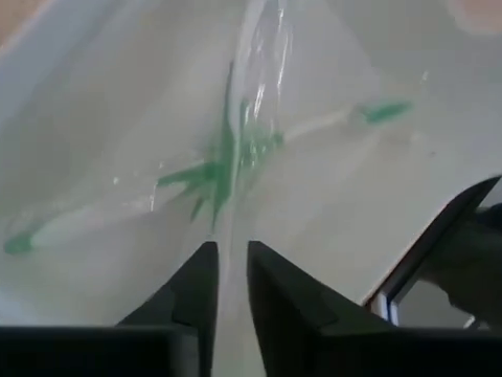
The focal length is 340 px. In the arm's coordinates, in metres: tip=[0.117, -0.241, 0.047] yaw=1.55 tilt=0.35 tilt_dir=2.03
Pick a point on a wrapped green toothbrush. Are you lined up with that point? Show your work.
Wrapped green toothbrush: pixel (225, 178)
Going straight down, the gripper lands at: (193, 211)
Offset right in the image ≈ 0.016 m
Offset up in the image ≈ 0.015 m
Image right, in the arm's axes = (cos(yaw), sin(yaw)) = (cos(1.55), sin(1.55)) = (0.021, 1.000)
Image up, in the arm's axes = (-sin(yaw), cos(yaw)) = (-1.000, 0.021)
Move = offset right × image right + offset up × image up = 0.016 × (0.021, 1.000) + 0.015 × (-1.000, 0.021) = (-0.015, 0.016) m
Target = tip + move = (0.117, -0.241) + (-0.015, 0.016) = (0.102, -0.225) m
Length of the move = √((-0.015)² + 0.016²) = 0.022 m
Lined up (within 0.02 m)? 0.022 ≥ 0.02, so no
